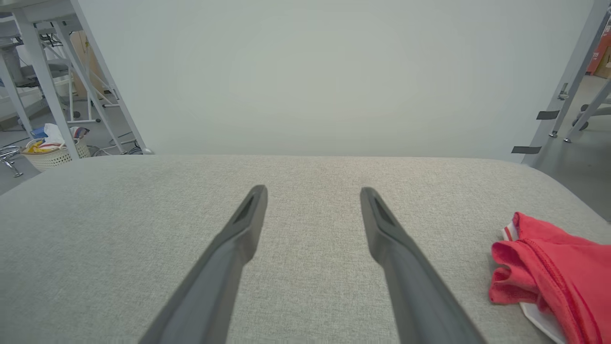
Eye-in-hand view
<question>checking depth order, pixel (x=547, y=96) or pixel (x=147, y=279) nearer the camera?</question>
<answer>Pixel (x=147, y=279).</answer>
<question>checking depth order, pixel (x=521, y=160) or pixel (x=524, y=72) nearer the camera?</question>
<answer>Pixel (x=524, y=72).</answer>
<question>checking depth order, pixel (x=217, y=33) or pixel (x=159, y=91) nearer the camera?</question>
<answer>Pixel (x=217, y=33).</answer>
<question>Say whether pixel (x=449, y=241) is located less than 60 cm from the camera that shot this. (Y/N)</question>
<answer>Y.</answer>
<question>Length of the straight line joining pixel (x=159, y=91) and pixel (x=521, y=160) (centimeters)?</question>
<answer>103.8 cm.</answer>
